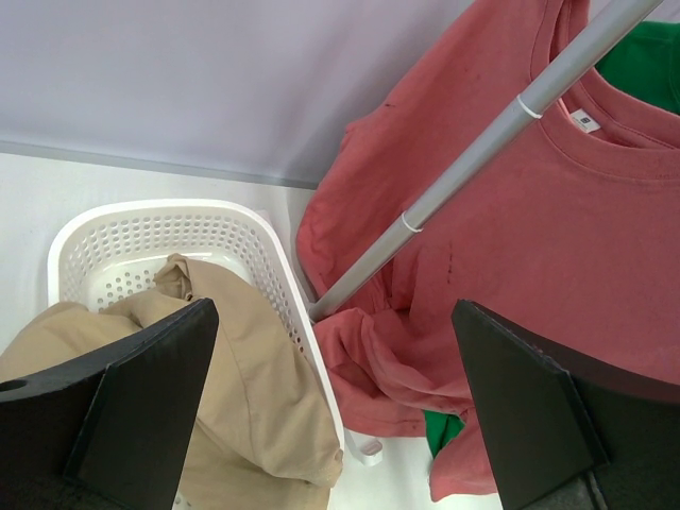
The difference in camera distance, the surface at (226, 315) minus the surface at (630, 403), is 0.384 m.
The range from the camera to the surface at (149, 142) is 0.576 m.
Comparing how far the surface at (255, 163) and the surface at (96, 254) are from the camera, the nearer is the surface at (96, 254).
The surface at (492, 194) has a depth from the camera of 0.392 m.
The camera depth at the surface at (459, 56) is 0.436 m.
